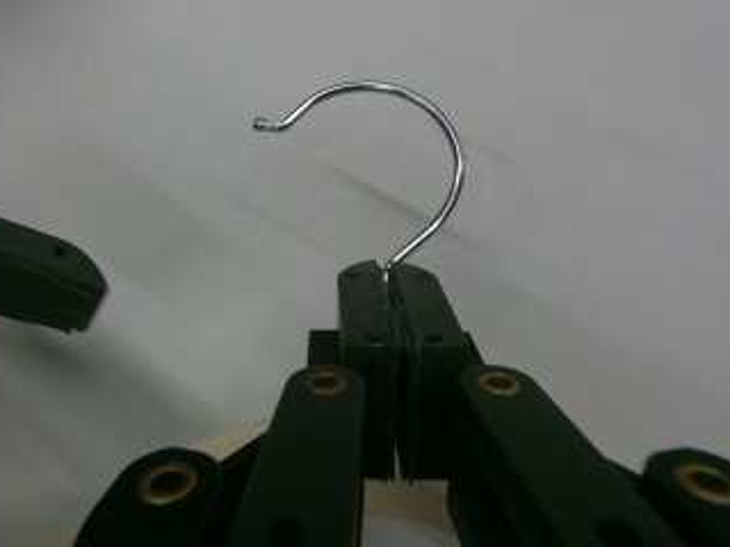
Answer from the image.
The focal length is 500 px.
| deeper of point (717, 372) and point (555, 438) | point (717, 372) |
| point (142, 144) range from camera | 171 mm |
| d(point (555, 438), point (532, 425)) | 3 mm |
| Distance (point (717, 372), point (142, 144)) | 187 mm |
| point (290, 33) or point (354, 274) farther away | point (290, 33) |
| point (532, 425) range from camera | 61 mm |
